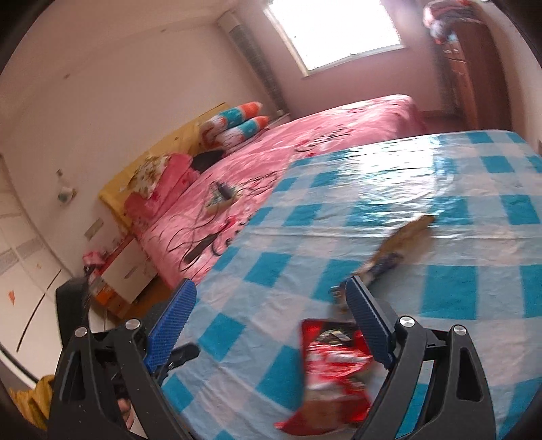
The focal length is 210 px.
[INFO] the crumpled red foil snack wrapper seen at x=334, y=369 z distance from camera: 112mm
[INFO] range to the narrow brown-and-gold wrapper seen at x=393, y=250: 180mm
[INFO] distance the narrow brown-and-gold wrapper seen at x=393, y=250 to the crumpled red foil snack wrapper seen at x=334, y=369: 126mm
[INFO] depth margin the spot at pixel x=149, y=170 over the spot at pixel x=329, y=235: 1187mm
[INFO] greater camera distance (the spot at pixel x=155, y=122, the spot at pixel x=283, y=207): the spot at pixel x=155, y=122
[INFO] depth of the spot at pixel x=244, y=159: 1382mm
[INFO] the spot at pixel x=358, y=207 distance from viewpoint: 284mm
